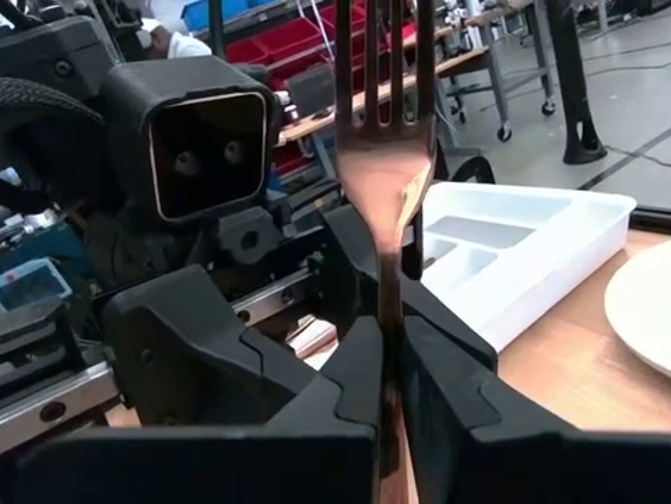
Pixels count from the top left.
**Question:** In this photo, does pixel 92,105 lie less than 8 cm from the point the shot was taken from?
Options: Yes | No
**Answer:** No

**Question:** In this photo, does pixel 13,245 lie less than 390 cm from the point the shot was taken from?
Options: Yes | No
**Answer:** Yes

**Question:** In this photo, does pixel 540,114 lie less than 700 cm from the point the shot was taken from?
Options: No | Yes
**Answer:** Yes

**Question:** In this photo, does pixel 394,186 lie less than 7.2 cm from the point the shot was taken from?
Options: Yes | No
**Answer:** No

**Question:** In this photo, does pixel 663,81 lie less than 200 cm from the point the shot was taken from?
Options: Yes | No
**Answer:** No

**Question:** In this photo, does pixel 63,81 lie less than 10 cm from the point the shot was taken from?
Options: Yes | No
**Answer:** No

